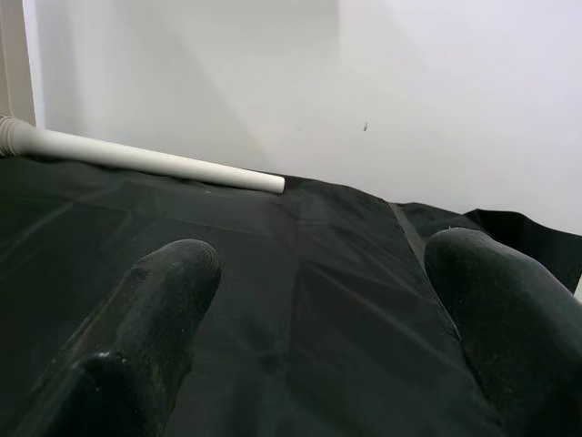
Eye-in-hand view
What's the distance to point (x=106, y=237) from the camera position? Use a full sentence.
The depth at point (x=106, y=237) is 12 inches.
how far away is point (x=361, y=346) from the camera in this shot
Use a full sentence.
The camera is separated from point (x=361, y=346) by 9 inches.
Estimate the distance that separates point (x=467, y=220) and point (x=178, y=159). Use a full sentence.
The actual distance between point (x=467, y=220) and point (x=178, y=159) is close to 17 inches.
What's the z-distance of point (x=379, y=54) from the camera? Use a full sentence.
Looking through the camera, point (x=379, y=54) is about 21 inches away.
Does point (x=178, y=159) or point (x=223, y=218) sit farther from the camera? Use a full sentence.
Of the pair point (x=178, y=159) and point (x=223, y=218), the one farther out is point (x=178, y=159).
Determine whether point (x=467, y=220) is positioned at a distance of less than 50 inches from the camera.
yes
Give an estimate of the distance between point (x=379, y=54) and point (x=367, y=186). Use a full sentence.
The distance of point (x=379, y=54) from point (x=367, y=186) is about 8 inches.
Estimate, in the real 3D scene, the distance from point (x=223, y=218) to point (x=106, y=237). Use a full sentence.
Point (x=223, y=218) and point (x=106, y=237) are 4 inches apart.
